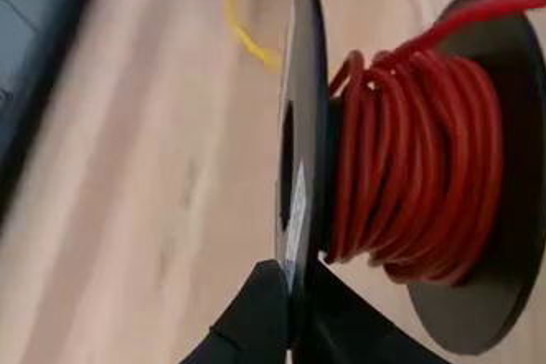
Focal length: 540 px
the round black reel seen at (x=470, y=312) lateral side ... Right.
